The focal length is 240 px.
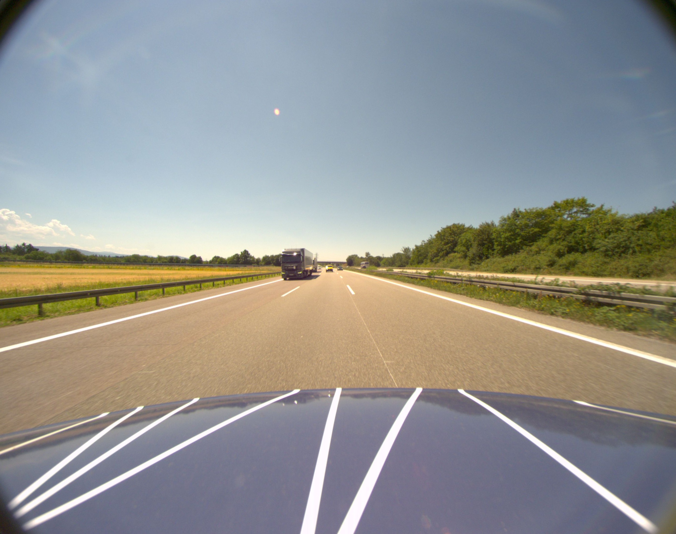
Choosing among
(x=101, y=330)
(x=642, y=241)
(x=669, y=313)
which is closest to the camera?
(x=669, y=313)

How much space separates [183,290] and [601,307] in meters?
23.1

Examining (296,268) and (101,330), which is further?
(296,268)

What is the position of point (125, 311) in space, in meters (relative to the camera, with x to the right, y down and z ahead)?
(-8.78, 1.72, 9.72)

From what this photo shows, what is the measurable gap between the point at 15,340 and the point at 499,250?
177 ft

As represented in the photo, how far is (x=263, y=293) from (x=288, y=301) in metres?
4.30

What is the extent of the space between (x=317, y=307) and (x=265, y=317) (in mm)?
2356

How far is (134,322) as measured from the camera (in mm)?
7647

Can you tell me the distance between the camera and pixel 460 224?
67.5 metres

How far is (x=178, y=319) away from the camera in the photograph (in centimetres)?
798

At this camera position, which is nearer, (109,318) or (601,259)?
(109,318)

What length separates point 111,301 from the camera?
1275 centimetres

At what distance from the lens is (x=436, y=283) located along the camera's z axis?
1523 centimetres

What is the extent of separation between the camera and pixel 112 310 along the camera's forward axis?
10049mm

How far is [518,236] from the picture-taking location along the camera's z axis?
42.2 meters

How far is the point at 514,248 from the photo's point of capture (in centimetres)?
4509

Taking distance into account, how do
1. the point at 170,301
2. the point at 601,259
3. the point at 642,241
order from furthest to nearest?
the point at 601,259
the point at 642,241
the point at 170,301

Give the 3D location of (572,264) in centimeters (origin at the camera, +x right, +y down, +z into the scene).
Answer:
(2832, -69, 2881)

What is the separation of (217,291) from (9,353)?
1216 cm

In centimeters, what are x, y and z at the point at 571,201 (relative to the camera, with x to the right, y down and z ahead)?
(3780, -1105, 3874)

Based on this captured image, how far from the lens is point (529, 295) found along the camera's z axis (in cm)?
895

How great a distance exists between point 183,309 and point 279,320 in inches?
204
